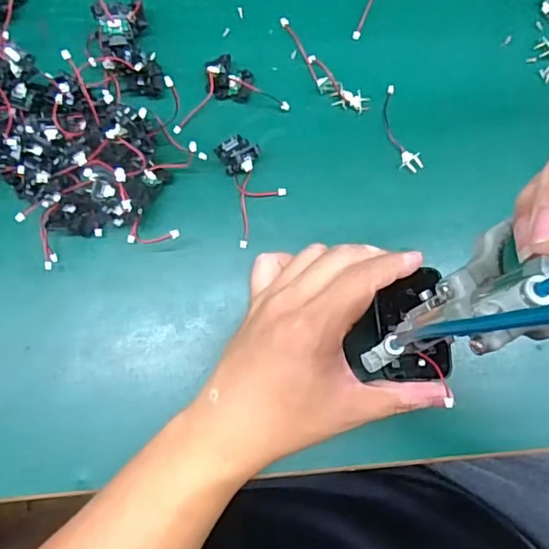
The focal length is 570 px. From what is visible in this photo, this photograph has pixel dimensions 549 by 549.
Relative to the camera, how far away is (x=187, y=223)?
0.386 meters

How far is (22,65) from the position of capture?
1.162ft

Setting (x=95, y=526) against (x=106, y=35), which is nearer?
(x=95, y=526)

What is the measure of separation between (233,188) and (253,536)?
0.230 m

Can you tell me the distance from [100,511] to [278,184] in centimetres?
23.1

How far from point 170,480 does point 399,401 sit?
0.138 m

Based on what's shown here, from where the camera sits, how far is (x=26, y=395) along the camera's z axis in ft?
1.224

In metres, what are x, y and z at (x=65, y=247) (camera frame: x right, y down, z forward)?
(-0.140, -0.018, 0.380)

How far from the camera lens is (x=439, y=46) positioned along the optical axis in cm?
40.3

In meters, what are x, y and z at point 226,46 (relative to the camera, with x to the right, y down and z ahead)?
(-0.034, -0.161, 0.399)

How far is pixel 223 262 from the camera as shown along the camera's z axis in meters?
0.384

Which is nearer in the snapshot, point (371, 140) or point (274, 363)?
point (274, 363)

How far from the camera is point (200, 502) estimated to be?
1.036ft

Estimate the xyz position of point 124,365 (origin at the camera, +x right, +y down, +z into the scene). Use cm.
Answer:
(-9.9, 6.0, 37.5)

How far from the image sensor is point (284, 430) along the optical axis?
313mm

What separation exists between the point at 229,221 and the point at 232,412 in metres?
0.132

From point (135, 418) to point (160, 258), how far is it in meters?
0.107

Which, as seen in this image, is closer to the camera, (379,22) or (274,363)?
(274,363)

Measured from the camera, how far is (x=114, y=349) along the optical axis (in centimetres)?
37.7

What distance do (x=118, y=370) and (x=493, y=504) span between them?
13.42 inches

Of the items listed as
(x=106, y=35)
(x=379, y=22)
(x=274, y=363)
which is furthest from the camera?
(x=379, y=22)

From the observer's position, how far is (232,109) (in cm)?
39.4

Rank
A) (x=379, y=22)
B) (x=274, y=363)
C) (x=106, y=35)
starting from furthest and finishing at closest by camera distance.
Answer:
(x=379, y=22), (x=106, y=35), (x=274, y=363)
